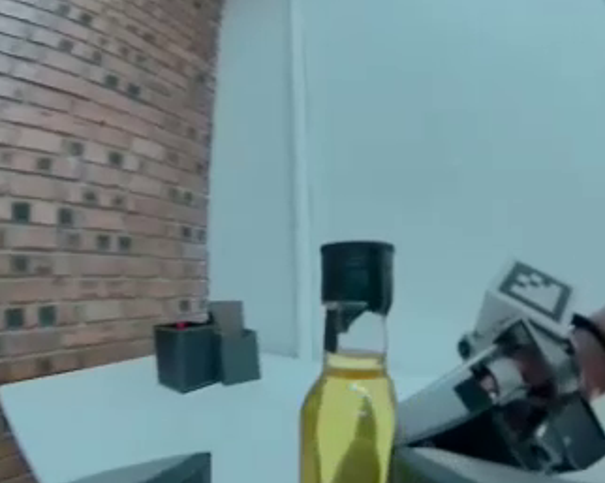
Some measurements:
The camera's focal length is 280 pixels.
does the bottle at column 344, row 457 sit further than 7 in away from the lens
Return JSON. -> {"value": false}
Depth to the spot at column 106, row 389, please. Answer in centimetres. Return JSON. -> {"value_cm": 39.6}
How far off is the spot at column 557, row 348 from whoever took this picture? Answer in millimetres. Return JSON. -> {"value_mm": 137}
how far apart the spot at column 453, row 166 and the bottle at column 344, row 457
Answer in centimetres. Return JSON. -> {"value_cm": 65.7}
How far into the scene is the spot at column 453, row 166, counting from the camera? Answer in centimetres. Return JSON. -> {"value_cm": 60.5}
